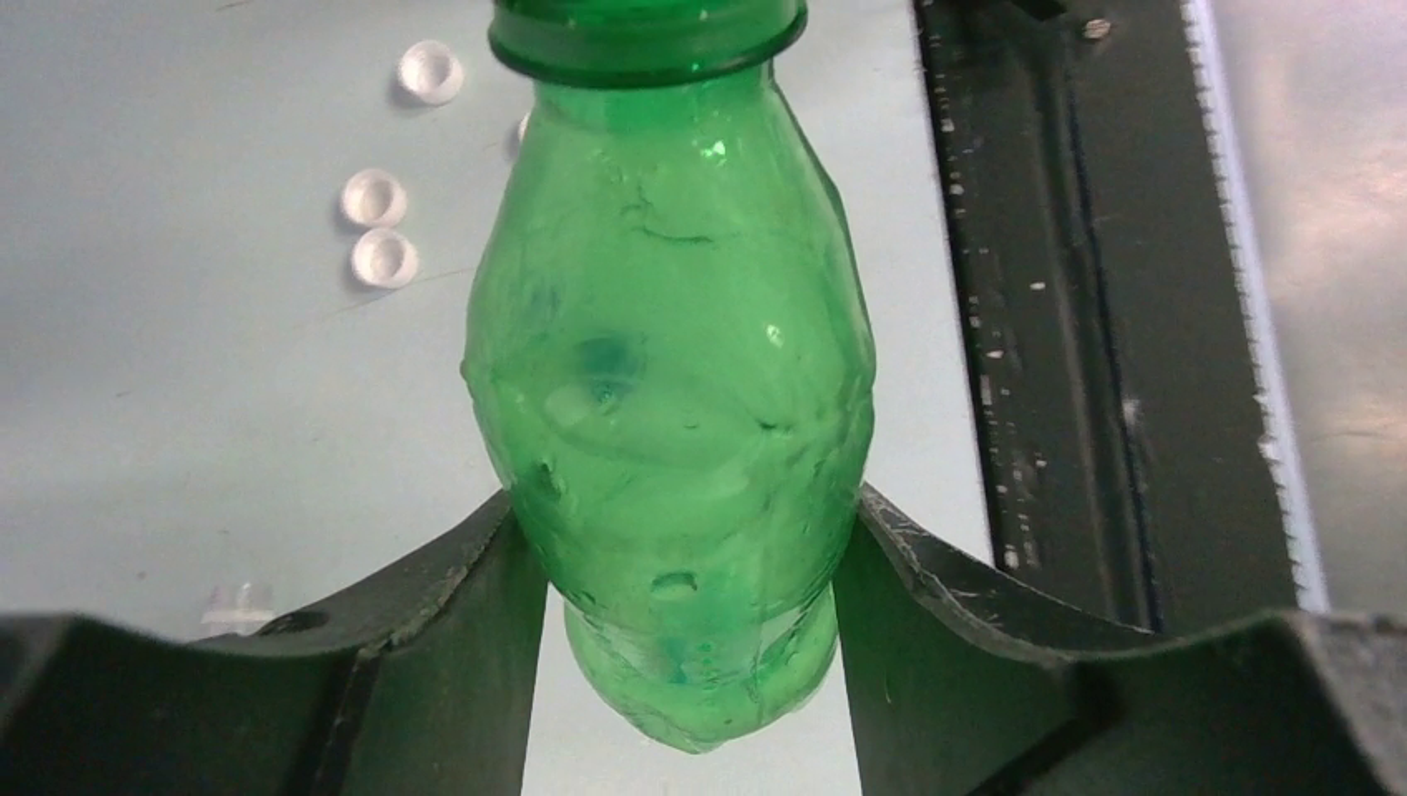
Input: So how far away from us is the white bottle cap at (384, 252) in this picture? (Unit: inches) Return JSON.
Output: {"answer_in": 15.2}
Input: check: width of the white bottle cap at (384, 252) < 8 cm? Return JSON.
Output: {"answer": true}
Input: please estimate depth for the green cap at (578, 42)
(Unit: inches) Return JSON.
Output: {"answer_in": 2.7}
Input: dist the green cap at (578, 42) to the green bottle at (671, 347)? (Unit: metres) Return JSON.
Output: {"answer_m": 0.033}
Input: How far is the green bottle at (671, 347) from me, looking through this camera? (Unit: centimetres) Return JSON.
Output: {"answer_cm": 8.4}
